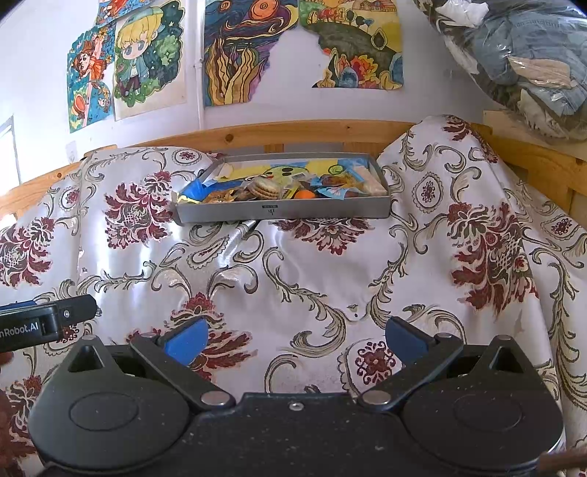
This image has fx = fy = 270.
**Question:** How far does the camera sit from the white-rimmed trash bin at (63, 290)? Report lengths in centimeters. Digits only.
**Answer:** not in the image

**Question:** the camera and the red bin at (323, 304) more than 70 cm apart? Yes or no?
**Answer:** not visible

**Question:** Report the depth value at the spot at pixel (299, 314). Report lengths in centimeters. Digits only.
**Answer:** 31.3

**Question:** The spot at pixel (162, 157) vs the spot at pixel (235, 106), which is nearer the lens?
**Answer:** spot at pixel (162, 157)

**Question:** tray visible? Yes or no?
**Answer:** yes

